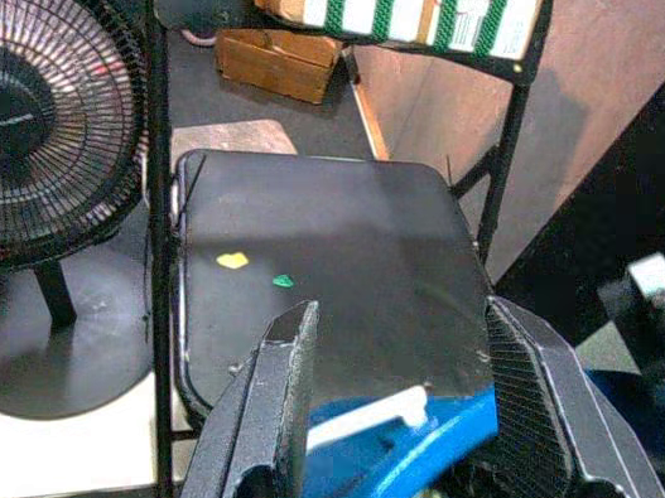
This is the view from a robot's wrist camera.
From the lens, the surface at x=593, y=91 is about 66.1 cm away.
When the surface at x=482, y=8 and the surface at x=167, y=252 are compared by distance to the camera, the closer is the surface at x=482, y=8.
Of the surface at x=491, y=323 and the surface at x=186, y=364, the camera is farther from the surface at x=186, y=364.
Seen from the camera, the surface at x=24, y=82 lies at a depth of 49.4 cm.
